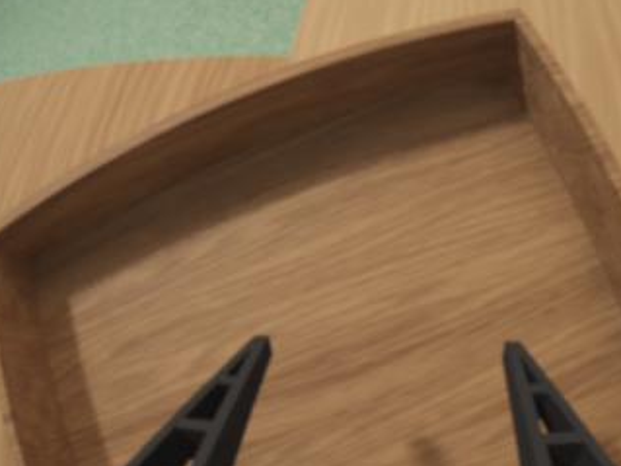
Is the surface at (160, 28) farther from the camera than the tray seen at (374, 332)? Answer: yep
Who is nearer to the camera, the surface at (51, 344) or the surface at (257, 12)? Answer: the surface at (51, 344)
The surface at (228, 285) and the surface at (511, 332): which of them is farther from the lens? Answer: the surface at (228, 285)
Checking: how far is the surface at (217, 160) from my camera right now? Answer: 232 mm
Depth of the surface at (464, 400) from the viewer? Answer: 174 mm
